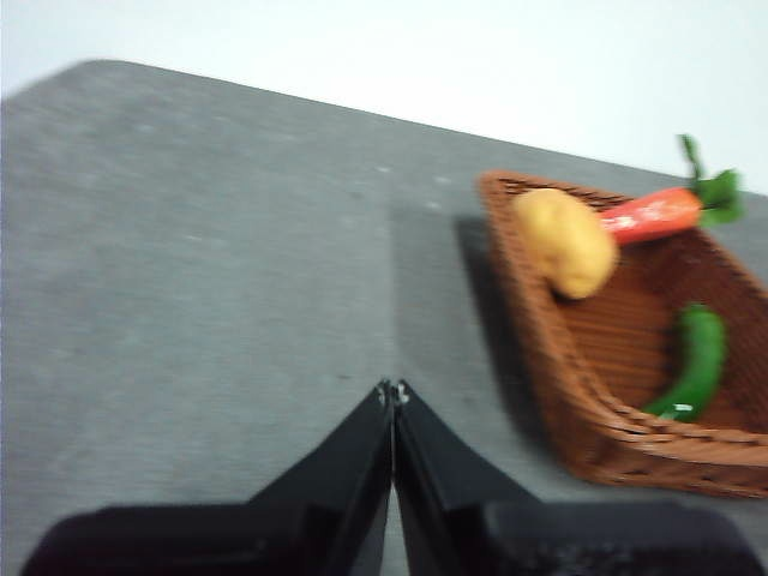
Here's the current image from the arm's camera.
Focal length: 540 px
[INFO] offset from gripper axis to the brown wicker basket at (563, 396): right by 7.5cm and down by 6.0cm
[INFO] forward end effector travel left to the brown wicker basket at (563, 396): 10.7cm
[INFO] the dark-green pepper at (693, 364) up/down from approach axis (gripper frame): down by 8.8cm
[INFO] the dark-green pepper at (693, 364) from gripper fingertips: 27.6cm
